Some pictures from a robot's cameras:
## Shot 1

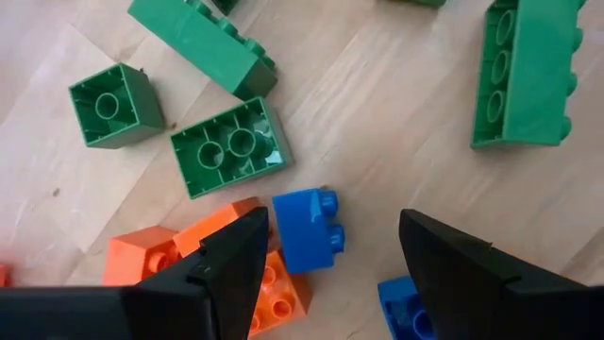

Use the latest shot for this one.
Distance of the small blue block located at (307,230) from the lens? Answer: The depth is 12.8 cm.
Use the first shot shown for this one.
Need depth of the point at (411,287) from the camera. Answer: The point at (411,287) sits about 13.3 cm away.
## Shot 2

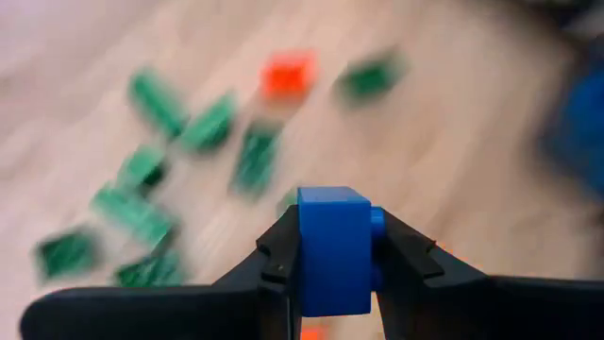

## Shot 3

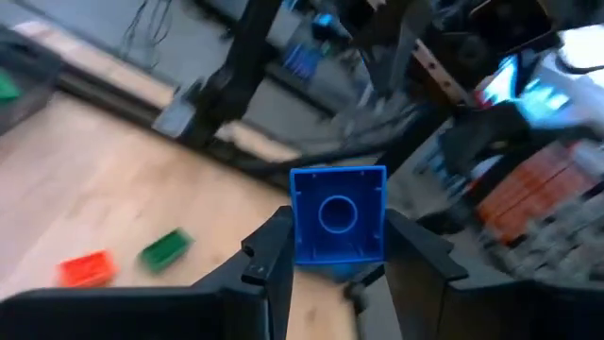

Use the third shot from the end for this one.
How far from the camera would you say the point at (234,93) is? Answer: Roughly 12.9 cm.
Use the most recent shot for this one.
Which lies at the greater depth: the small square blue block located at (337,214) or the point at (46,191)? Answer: The point at (46,191) is farther.
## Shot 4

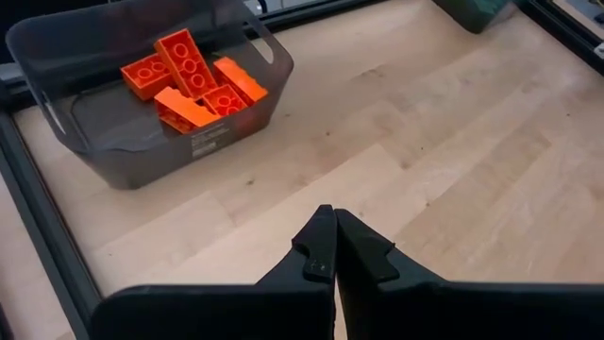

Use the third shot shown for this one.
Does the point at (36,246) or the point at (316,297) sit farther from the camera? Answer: Farther: the point at (316,297)
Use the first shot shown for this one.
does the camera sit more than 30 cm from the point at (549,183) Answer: No
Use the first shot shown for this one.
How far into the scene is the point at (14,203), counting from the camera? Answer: Close to 18.5 cm.
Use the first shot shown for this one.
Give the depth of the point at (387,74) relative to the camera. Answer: Roughly 14.8 cm.
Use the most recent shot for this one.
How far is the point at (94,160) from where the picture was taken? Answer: Roughly 22.5 cm.
